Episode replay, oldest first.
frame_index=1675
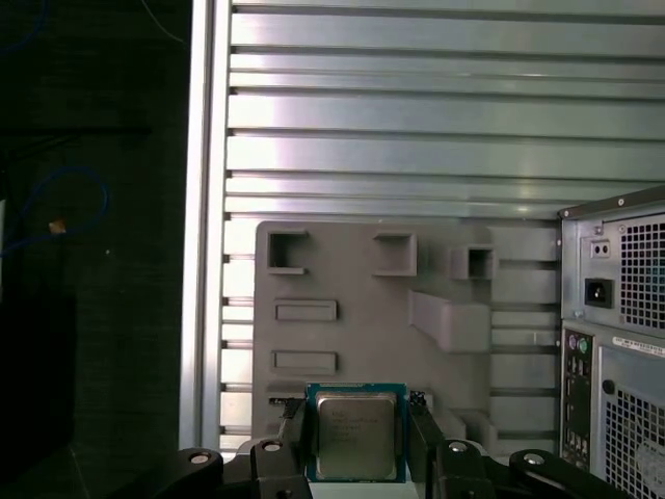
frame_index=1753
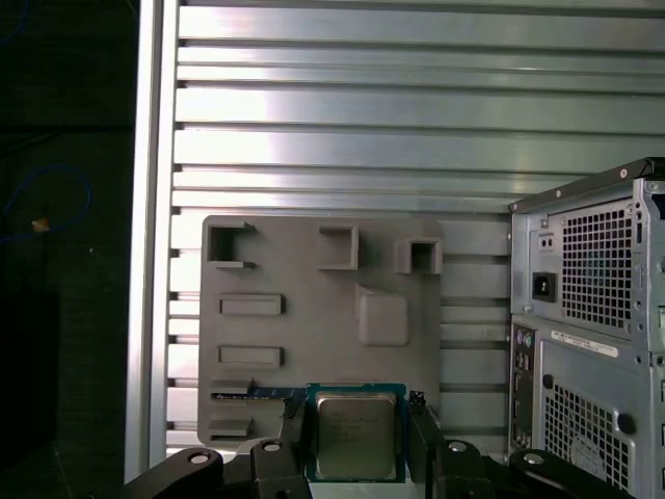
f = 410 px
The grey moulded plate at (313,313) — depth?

37.3cm, roughly.

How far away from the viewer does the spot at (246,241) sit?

I'd say 37.6cm.

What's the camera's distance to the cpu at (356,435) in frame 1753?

That's 14.9cm.

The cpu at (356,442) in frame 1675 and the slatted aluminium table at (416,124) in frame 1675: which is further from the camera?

It would be the slatted aluminium table.

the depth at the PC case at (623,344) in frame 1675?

The camera is 29.3cm from the PC case at (623,344) in frame 1675.

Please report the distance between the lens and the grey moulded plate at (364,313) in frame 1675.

37.7cm or so.

